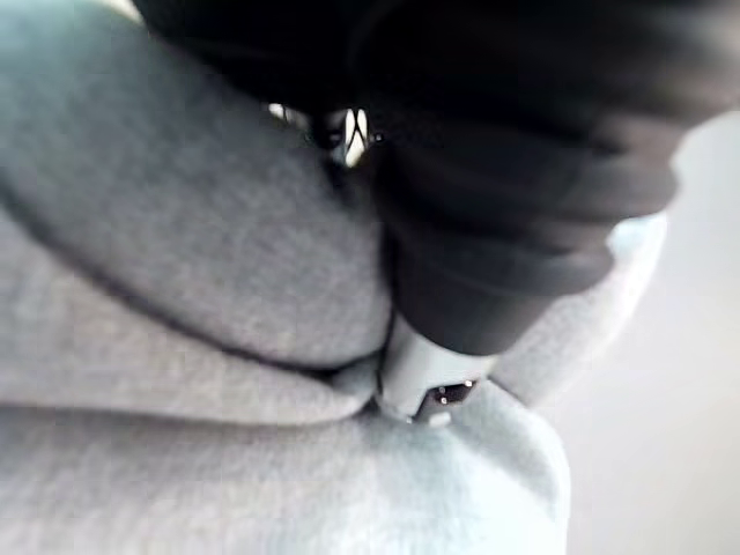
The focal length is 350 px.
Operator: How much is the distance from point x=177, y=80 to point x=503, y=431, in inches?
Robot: 4.4
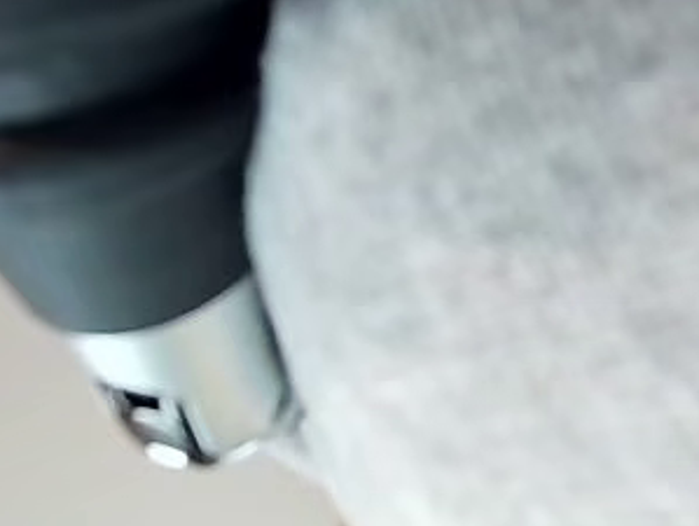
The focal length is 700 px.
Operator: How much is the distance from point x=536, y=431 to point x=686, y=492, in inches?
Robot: 0.4
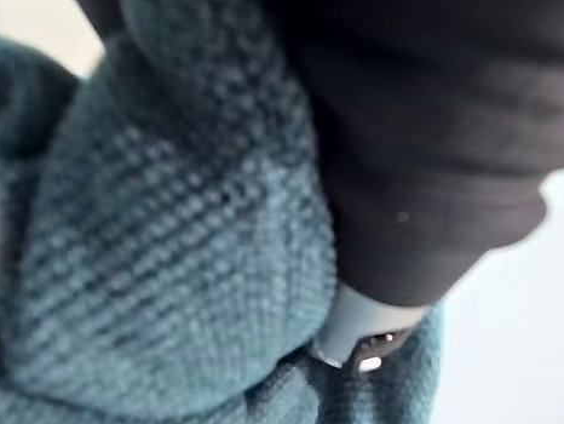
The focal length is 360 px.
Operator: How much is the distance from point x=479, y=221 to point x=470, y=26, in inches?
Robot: 1.1
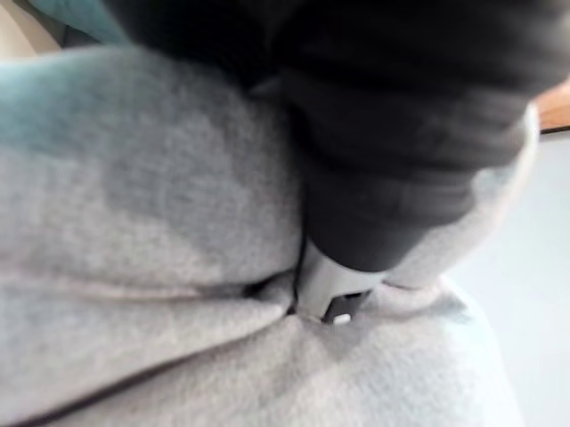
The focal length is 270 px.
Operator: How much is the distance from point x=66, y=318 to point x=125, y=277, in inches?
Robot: 0.6
